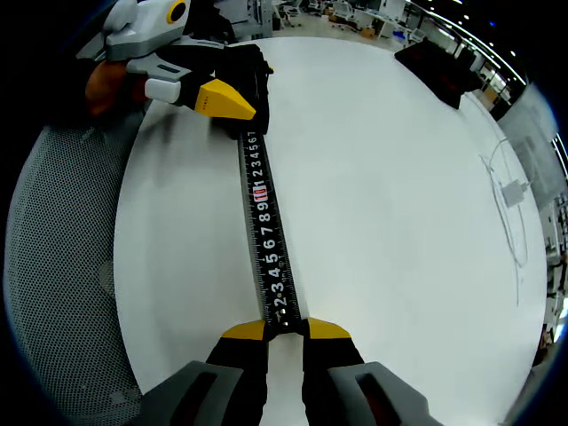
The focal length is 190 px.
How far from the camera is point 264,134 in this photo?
0.562 feet

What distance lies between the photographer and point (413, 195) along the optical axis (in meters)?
0.16

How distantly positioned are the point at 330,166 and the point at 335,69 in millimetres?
215

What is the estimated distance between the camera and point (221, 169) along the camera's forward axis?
16.2 centimetres

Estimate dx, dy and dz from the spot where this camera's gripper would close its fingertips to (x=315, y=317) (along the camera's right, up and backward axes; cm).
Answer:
(1.8, -0.6, -0.1)

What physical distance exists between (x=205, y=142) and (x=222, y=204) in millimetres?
80

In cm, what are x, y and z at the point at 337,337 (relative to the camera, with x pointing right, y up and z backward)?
(2.6, -5.5, -7.8)

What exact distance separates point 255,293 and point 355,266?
79mm

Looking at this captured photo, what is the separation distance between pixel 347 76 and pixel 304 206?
24.3 cm

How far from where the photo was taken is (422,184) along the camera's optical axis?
160 millimetres

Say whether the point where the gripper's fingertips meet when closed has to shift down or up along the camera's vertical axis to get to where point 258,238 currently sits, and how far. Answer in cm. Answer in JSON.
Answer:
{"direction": "up", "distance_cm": 5.4}

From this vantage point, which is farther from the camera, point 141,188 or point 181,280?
point 141,188

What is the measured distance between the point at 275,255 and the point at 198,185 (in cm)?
10.1

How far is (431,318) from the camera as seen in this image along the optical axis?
122mm

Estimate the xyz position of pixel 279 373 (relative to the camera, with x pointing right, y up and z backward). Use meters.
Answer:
(-0.005, -0.114, -0.113)

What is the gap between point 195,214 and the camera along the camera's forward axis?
150 millimetres

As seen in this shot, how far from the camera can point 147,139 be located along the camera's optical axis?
7.18 inches

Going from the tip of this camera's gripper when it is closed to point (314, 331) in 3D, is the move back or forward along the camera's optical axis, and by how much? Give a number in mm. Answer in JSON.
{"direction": "back", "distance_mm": 39}

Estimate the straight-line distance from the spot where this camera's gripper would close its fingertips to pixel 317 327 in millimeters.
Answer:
39

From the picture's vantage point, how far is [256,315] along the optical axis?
12.7 cm

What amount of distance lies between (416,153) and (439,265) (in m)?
0.13

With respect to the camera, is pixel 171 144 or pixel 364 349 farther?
pixel 171 144

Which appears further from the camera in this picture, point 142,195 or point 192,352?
point 142,195

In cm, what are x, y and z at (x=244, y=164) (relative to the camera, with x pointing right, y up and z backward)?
(-3.3, 4.9, -14.3)

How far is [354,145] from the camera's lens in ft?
0.56
